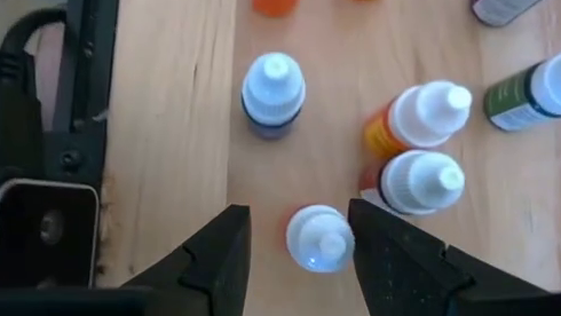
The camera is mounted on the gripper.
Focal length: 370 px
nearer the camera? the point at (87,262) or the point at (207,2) the point at (87,262)
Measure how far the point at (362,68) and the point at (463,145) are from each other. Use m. 0.046 metres
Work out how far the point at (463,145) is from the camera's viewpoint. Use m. 0.138 metres
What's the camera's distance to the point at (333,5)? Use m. 0.142 metres
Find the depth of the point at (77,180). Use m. 0.126 metres
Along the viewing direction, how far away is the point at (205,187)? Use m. 0.132 metres
